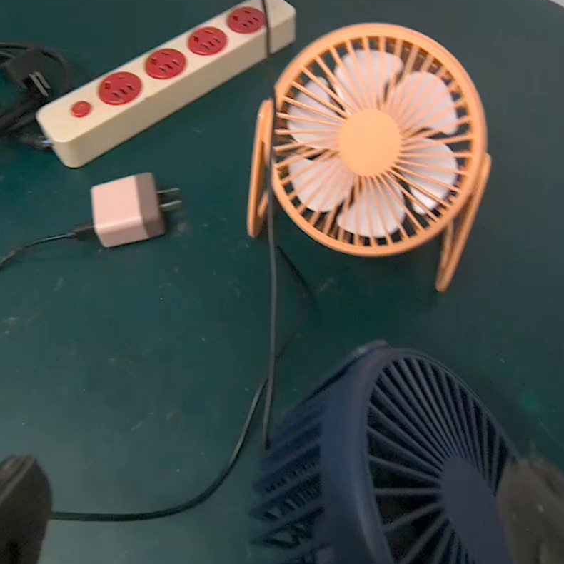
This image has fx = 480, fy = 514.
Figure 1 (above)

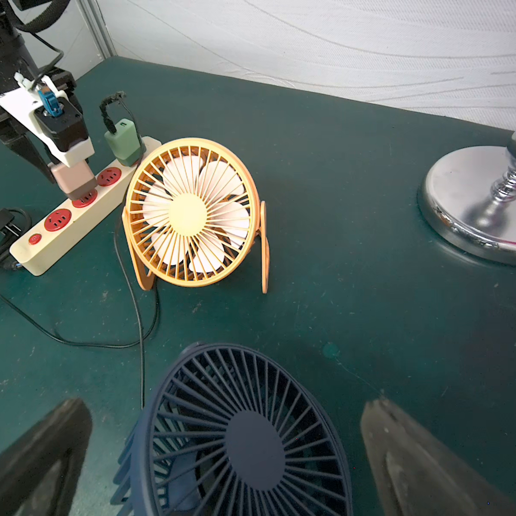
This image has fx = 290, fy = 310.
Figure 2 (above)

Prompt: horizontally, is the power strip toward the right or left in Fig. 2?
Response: Left.

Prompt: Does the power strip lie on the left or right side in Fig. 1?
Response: Left.

